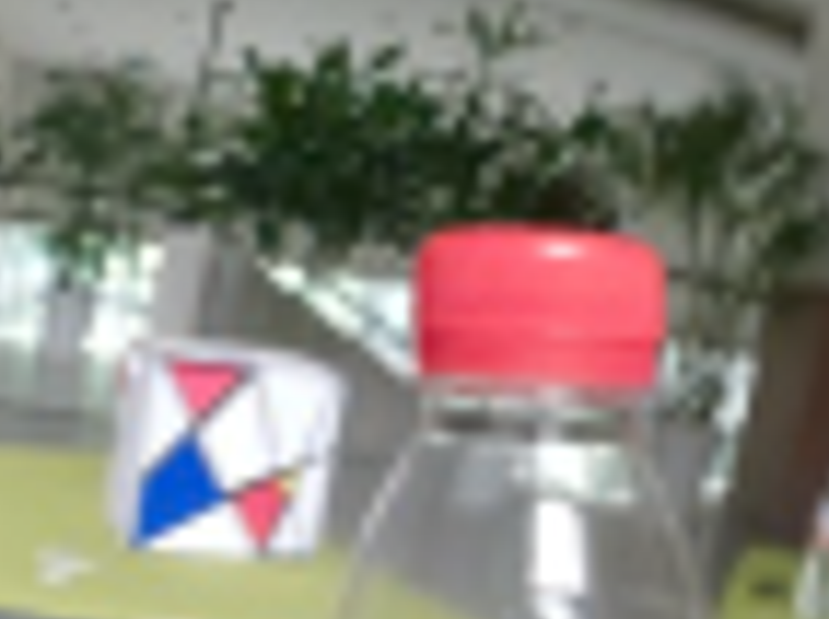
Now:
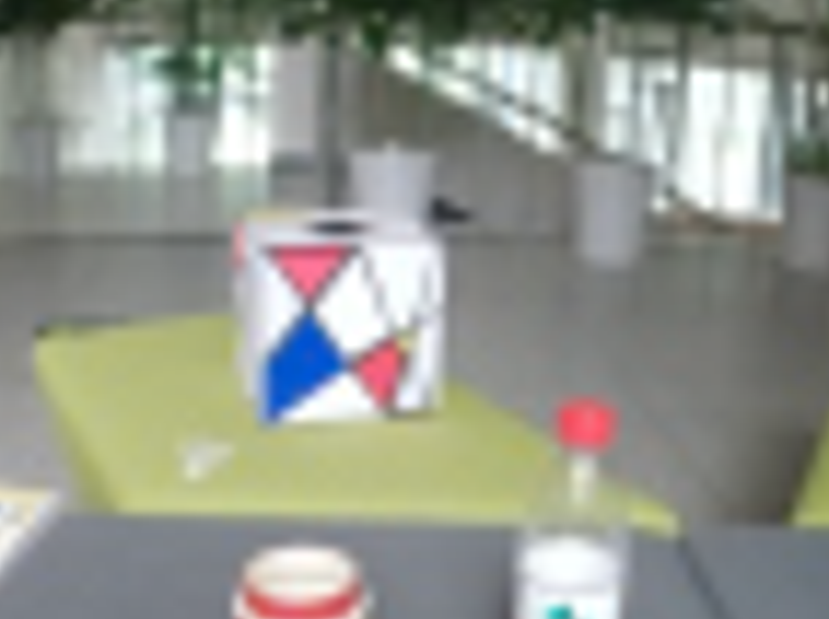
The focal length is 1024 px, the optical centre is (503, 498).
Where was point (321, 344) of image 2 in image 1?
[201, 470]
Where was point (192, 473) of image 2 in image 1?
[49, 579]
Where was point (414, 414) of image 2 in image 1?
[288, 556]
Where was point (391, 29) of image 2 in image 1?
[282, 230]
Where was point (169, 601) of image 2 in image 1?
out of view
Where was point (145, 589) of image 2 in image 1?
out of view
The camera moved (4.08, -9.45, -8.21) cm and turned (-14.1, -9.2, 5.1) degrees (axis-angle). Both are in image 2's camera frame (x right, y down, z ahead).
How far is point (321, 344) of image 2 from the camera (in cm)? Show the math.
Match in image 1: (201, 470)
Lens distortion: too large to triangulate
Depth ≈ 112.3 cm
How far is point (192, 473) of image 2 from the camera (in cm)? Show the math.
Match in image 1: (49, 579)
Lens distortion: too large to triangulate
Depth ≈ 102.3 cm
